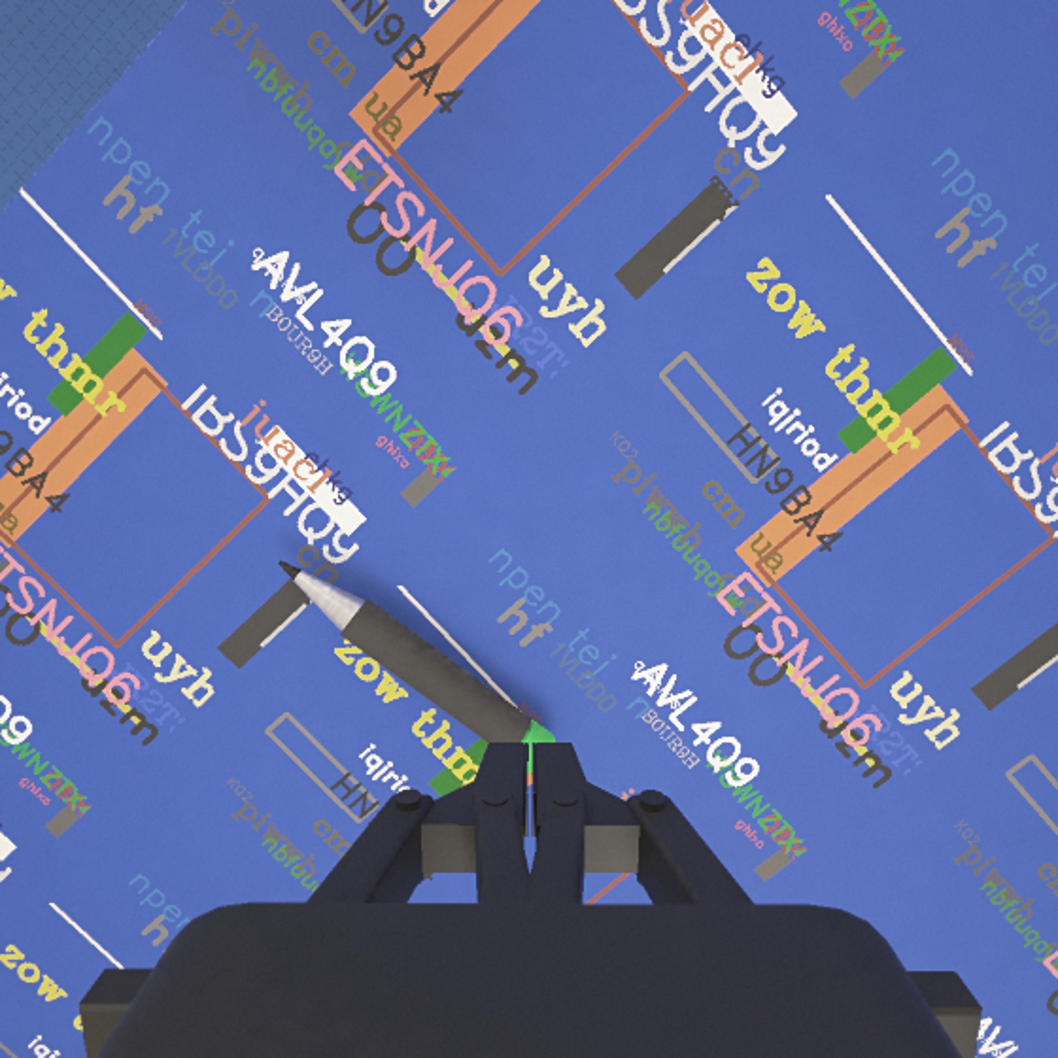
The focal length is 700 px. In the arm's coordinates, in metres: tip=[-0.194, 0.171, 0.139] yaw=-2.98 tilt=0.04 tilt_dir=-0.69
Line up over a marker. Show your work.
Marker: pixel (422, 665)
Spot straight below the gripper: (539, 611)
Error right in the image ≈ -0.041 m
Error up in the image ≈ -0.017 m
Image right, in the arm's axes = (cos(yaw), sin(yaw)) = (cos(-2.98), sin(-2.98)) = (-0.987, -0.161)
Image up, in the arm's axes = (-sin(yaw), cos(yaw)) = (0.161, -0.987)
Move = error right * image right + error up * image up = -0.041 * (-0.987, -0.161) + (-0.017) * (0.161, -0.987) = (0.038, 0.023) m
New position = tip + move = (-0.194, 0.171) + (0.038, 0.023) = (-0.156, 0.194) m
Length of the move = sqrt(0.038^2 + 0.023^2) = 0.044 m
Lined up before the move (within 0.02 m)? 0.044 >= 0.02, so no
